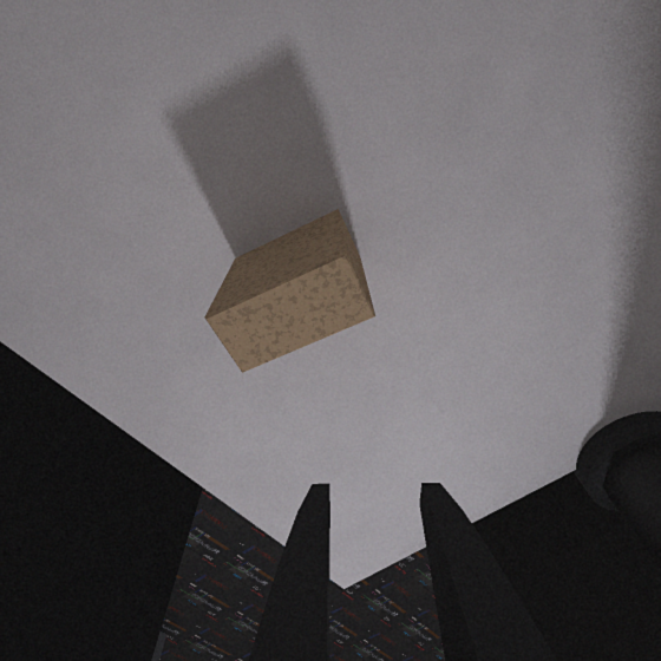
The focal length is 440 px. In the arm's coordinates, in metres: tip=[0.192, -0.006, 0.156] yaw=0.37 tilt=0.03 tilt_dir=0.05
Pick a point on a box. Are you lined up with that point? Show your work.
Box: at (290, 293)
Going straight down, the gripper lands at: (343, 269)
Error right in the picture ≈ -0.027 m
Error up in the picture ≈ 0.020 m, ignoring height (the point only appears below the landing spot because of the viewpoint)
Picture right, in the arm's axes = (cos(yaw), sin(yaw)) = (cos(0.37), sin(0.37)) = (0.932, 0.362)
Picture up, in the arm's axes = (-sin(yaw), cos(yaw)) = (-0.362, 0.932)
Move = error right · picture right + error up · picture up = -0.027 · (0.932, 0.362) + 0.020 · (-0.362, 0.932) = (-0.032, 0.009) m
Goal = tip + move = (0.192, -0.006) + (-0.032, 0.009) = (0.160, 0.003) m
Length of the move = √((-0.032)² + 0.009²) = 0.033 m
Lined up (within 0.02 m)? 0.033 ≥ 0.02, so no
